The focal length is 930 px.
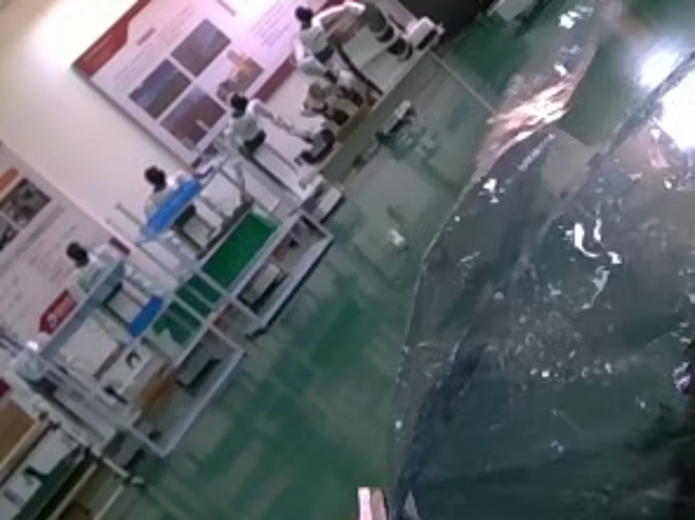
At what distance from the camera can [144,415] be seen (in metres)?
6.998

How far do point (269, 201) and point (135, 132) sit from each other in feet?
4.811

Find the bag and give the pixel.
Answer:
(641,330)

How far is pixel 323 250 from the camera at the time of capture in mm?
7335

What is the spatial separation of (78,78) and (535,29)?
4012 millimetres

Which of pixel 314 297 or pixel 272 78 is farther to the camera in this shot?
pixel 272 78

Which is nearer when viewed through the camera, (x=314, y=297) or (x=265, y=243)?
(x=314, y=297)

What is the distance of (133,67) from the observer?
316.55 inches

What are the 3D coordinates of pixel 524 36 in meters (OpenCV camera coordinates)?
(1.304, -1.654, 6.712)

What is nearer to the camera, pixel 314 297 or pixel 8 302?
pixel 314 297

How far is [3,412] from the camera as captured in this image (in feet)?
22.766

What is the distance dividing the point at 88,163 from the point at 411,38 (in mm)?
3927

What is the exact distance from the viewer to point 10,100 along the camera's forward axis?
791.2cm

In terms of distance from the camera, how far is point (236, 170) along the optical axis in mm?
7304

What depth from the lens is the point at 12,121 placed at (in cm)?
788.1

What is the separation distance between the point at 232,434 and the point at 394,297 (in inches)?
57.04

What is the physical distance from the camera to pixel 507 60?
21.609 ft

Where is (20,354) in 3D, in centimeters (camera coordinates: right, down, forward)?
(-241.3, 68.5, 689.3)
